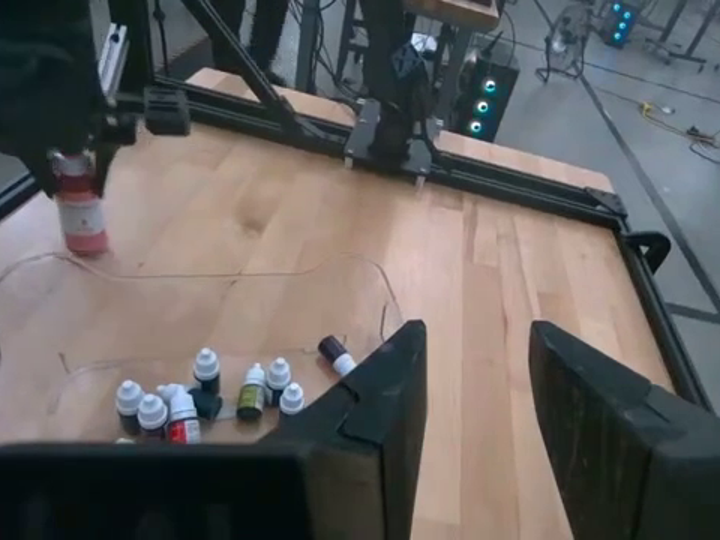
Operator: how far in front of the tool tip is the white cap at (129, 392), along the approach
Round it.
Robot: 19 cm
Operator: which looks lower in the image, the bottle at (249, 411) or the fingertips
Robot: The bottle at (249, 411)
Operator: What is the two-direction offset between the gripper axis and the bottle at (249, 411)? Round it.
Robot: Left 14 cm and down 18 cm
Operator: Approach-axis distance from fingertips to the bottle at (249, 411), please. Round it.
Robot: 21 cm
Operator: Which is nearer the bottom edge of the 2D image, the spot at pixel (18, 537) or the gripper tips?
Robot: The spot at pixel (18, 537)
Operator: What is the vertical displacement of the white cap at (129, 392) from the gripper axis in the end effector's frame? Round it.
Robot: Down 14 cm
